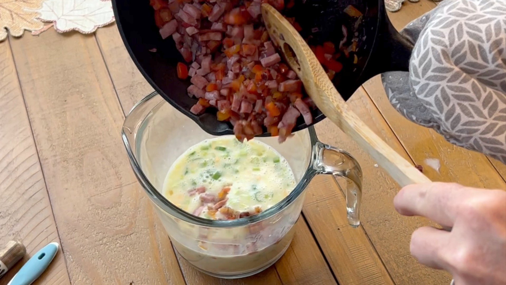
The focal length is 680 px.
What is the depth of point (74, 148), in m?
0.68
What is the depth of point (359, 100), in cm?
71.0
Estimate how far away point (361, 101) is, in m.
0.71
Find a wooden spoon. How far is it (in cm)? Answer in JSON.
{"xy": [334, 99], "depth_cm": 48.3}
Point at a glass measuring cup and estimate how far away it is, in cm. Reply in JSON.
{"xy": [242, 234], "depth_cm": 54.9}
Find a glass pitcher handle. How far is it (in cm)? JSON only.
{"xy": [344, 171], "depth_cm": 53.9}
